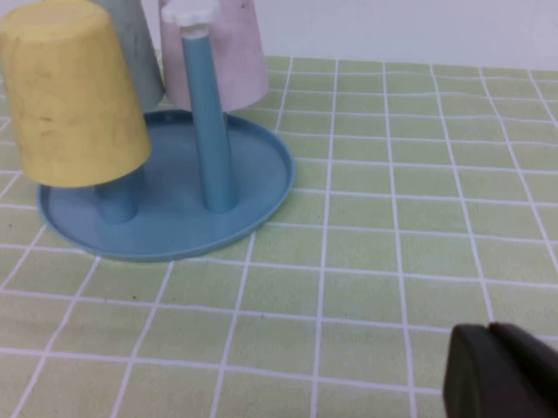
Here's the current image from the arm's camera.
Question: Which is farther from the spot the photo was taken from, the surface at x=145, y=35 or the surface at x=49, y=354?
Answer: the surface at x=145, y=35

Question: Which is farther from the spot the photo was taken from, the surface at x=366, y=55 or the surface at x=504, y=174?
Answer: the surface at x=366, y=55

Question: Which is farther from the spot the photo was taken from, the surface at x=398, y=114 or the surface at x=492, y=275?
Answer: the surface at x=398, y=114

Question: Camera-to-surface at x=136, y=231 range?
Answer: 38.0 cm

